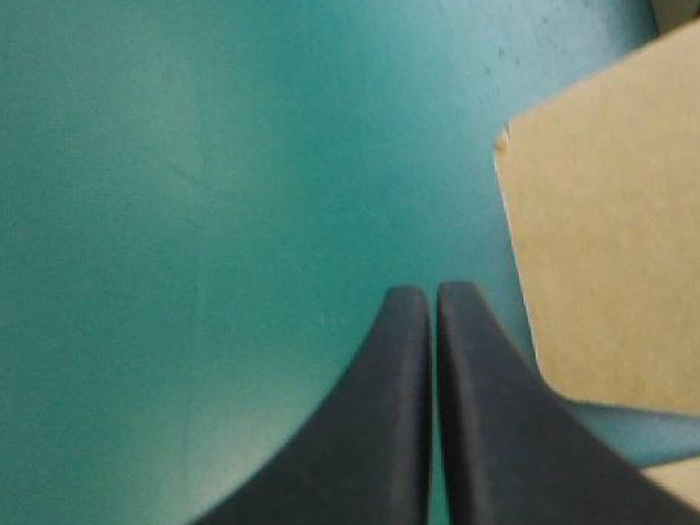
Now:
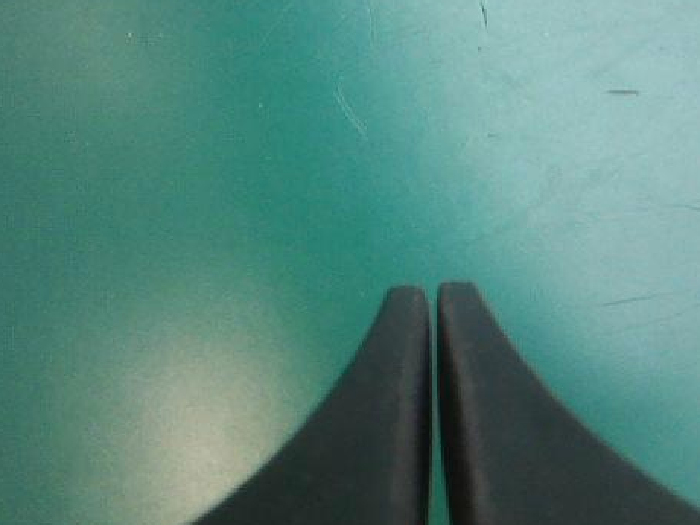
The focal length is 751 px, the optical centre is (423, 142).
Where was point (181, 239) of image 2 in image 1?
hidden
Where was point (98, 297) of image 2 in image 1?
hidden
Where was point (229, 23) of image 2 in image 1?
hidden
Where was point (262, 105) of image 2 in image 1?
hidden
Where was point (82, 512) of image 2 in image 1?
out of view
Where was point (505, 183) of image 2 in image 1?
hidden
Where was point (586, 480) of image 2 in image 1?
on the gripper
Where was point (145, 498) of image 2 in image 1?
out of view
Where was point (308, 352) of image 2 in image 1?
out of view
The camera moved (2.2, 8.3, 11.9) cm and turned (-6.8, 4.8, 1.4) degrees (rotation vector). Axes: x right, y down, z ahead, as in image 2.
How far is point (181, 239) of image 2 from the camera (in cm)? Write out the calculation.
Match in image 1: hidden, so can't triangulate
Estimated depth ≈ 23.8 cm
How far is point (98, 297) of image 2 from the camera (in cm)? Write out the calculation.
Match in image 1: hidden, so can't triangulate
Estimated depth ≈ 23.8 cm
